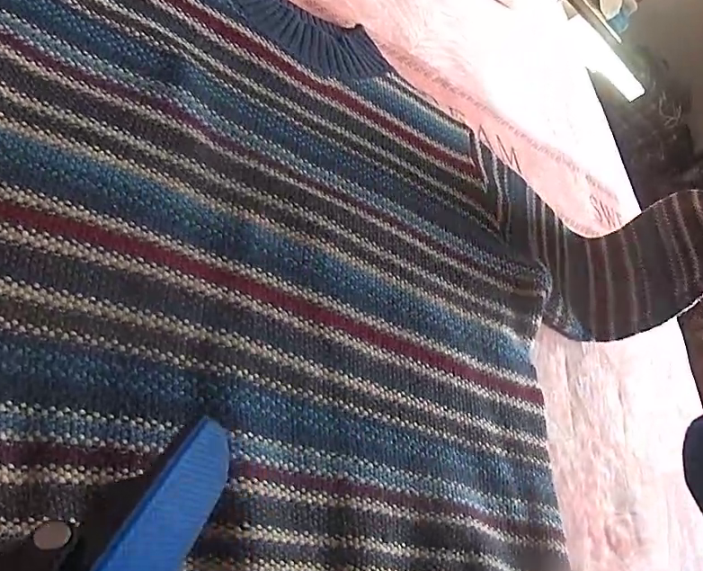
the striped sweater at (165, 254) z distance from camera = 27.8 cm
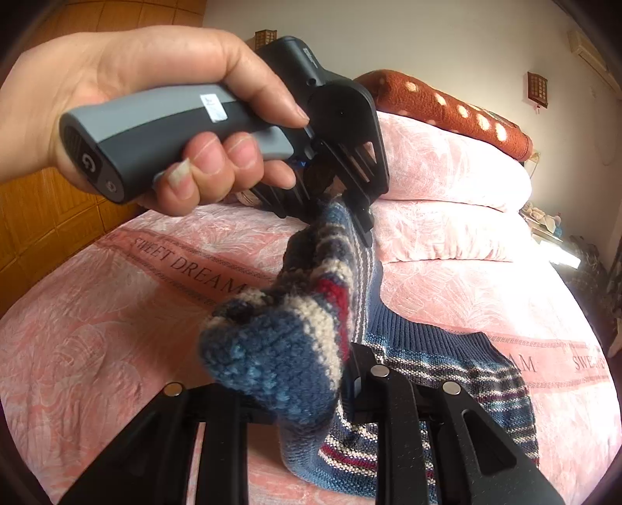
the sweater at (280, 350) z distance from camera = 6.5 cm
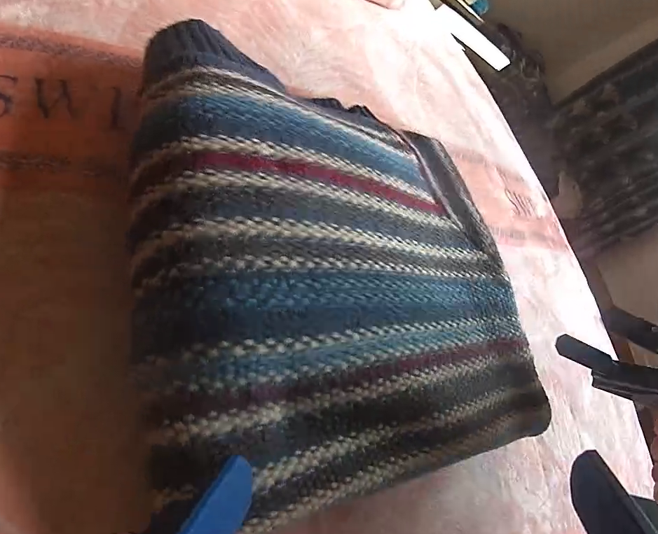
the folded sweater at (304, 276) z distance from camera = 17.9 cm
